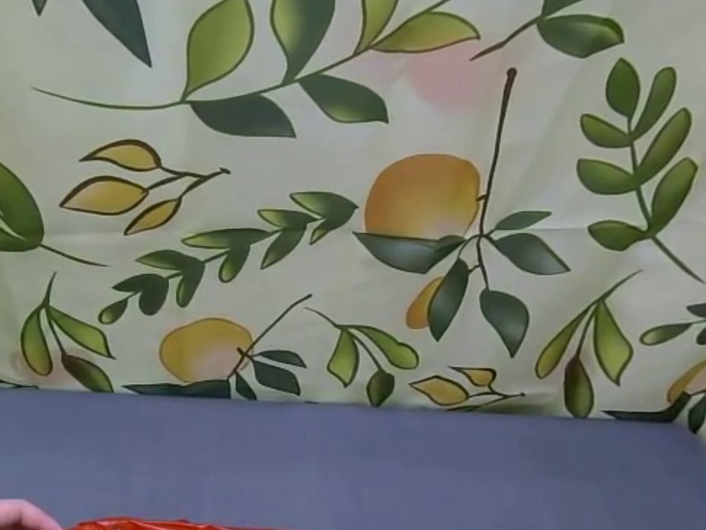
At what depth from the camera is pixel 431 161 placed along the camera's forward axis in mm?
618

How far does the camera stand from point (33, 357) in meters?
0.726

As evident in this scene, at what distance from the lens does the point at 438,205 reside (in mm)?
634

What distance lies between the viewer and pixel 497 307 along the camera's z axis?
0.772 meters

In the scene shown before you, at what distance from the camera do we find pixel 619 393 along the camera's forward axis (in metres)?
0.851

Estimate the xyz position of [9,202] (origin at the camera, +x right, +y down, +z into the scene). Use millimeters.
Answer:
(-310, -66, 576)

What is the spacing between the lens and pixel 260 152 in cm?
59.6

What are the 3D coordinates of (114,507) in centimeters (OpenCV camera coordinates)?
(-24.5, 28.0, 64.6)

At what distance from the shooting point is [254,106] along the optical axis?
563mm

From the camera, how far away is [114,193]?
1.923 feet

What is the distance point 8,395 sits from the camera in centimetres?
75.3

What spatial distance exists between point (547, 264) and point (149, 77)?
1.448 feet

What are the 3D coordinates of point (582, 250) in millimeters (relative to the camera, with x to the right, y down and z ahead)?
(220, -13, 740)

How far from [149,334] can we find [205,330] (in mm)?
63

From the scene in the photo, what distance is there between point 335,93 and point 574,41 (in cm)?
17.5
